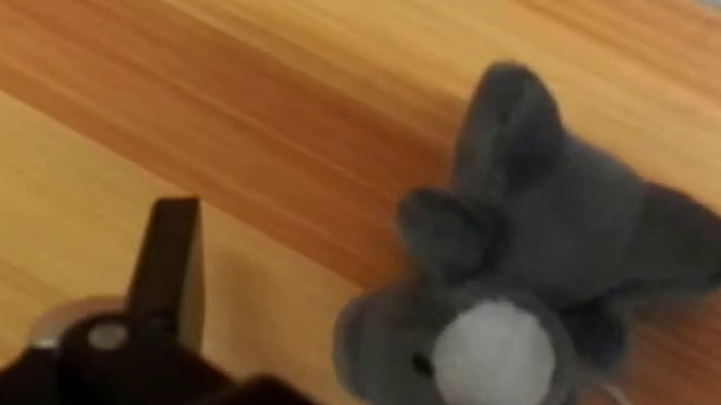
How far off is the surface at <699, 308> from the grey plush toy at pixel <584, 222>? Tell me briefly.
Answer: I'd say 3.8 centimetres.
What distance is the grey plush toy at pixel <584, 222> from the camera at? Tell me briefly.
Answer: I'd say 17.5 centimetres.
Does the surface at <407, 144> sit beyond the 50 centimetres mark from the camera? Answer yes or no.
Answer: no
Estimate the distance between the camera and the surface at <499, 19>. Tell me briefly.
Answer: It's about 19.4 centimetres away.
